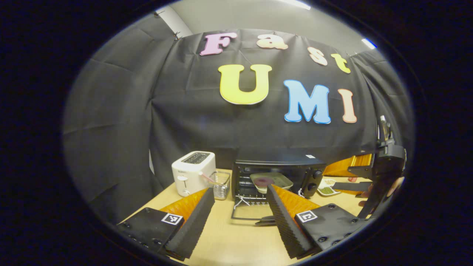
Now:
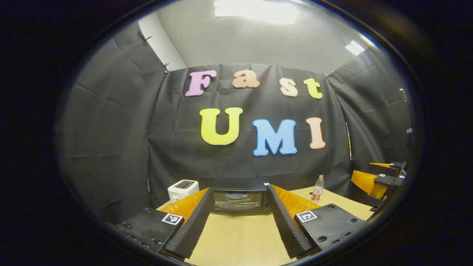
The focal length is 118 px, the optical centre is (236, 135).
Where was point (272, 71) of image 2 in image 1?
[299, 40]
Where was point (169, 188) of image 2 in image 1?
[174, 164]
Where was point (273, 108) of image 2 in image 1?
[304, 72]
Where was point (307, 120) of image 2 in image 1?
[339, 91]
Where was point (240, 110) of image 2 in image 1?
[269, 67]
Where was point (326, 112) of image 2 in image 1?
[355, 87]
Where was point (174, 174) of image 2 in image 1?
[183, 144]
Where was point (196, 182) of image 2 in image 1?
[211, 154]
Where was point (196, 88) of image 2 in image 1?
[213, 47]
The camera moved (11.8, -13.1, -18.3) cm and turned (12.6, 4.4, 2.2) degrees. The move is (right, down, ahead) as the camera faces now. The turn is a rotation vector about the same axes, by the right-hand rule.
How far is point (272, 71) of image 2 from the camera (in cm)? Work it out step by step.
Match in image 1: (299, 40)
Lens distortion: too large to triangulate
Estimated depth ≈ 110.0 cm
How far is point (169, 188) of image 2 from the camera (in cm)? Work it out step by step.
Match in image 1: (174, 164)
Lens distortion: too large to triangulate
Estimated depth ≈ 53.1 cm
